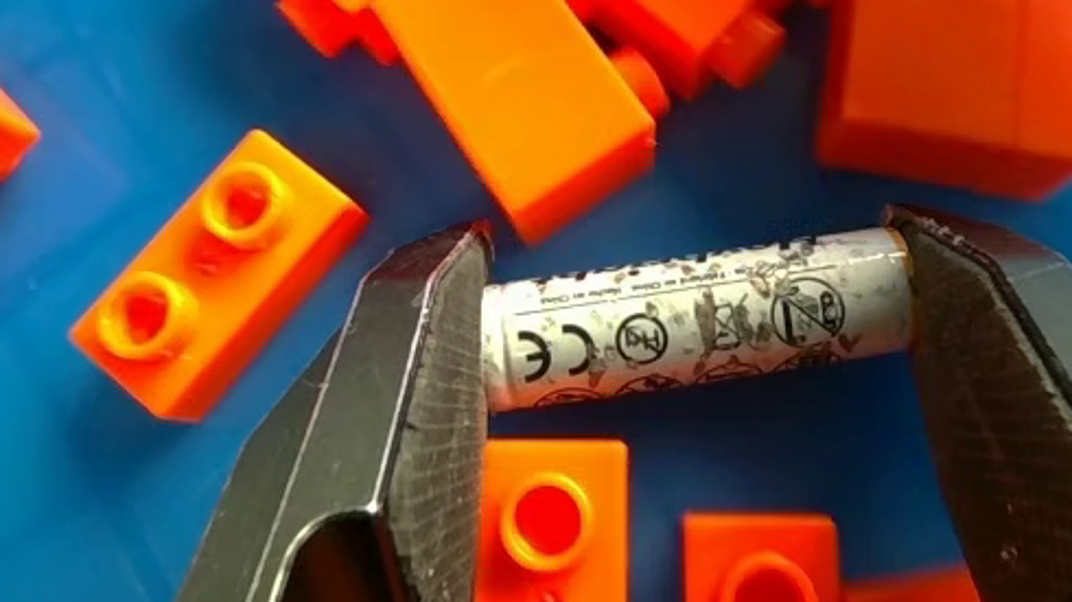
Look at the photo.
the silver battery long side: 1.9 inches
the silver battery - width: 0.5 inches
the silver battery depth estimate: 3.6 inches
